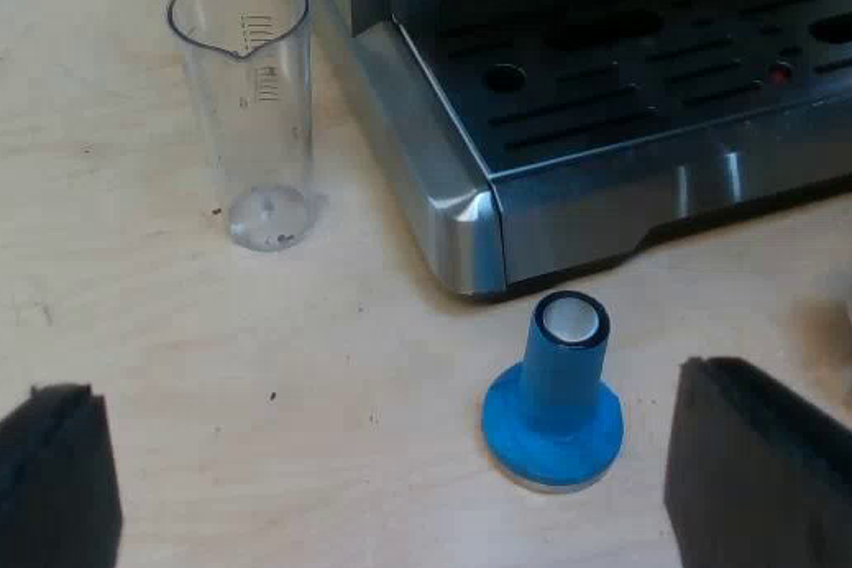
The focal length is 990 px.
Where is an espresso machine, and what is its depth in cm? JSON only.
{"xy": [603, 97], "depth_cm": 41.4}
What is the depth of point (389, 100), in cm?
42.4
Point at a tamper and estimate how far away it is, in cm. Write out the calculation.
Pixel: (554, 393)
Endpoints: (488, 390), (611, 390)
Apparent size = 611 − 488 = 123 px
True size ≈ 4.5 cm
Depth = focal length × true size ÷ apparent size = 990 × 4.5 ÷ 123 = 36.2 cm
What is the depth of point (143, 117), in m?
0.502
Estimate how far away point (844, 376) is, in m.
0.386
